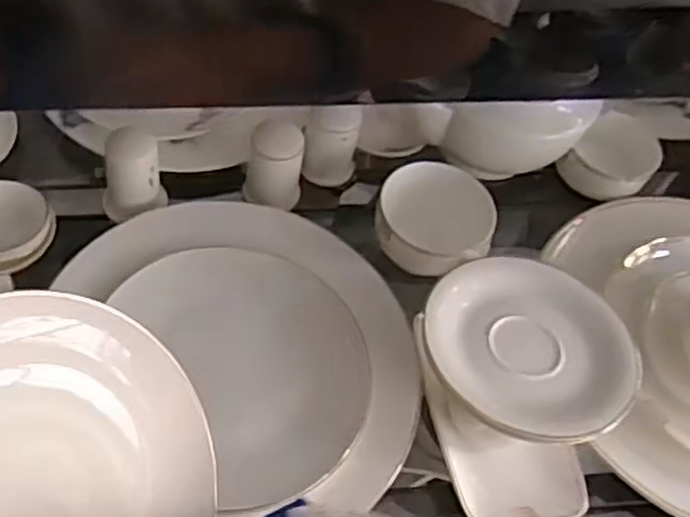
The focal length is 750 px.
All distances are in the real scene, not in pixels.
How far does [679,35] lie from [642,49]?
16.7cm

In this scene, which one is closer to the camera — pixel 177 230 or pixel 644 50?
pixel 177 230

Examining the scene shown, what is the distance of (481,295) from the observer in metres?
0.479

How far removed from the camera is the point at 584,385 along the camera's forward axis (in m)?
0.466

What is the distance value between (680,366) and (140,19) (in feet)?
1.511

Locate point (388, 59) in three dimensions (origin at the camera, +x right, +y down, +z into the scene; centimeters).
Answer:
(3.4, -16.4, 62.8)

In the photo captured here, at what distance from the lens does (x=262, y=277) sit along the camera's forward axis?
0.516 meters

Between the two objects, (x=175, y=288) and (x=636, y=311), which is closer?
(x=175, y=288)

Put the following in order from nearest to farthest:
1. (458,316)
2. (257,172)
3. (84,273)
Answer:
(458,316) < (84,273) < (257,172)

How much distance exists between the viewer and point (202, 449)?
37.2 cm

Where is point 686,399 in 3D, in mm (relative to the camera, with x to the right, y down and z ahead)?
(232, 97, 553)

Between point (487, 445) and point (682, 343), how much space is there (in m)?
0.160

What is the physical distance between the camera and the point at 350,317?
20.29 inches

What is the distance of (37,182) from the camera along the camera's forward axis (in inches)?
23.74

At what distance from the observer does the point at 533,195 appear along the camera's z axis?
0.723 meters

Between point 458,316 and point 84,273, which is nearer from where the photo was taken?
point 458,316

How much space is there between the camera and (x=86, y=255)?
1.705 ft

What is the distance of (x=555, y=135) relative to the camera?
2.053 feet

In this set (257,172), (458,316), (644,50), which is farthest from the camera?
(644,50)

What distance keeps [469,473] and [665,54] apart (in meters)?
1.543

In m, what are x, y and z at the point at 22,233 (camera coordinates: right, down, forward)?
(-0.238, -0.019, 0.527)

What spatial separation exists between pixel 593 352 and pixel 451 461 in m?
0.111

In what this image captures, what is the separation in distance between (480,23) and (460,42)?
2.1 centimetres
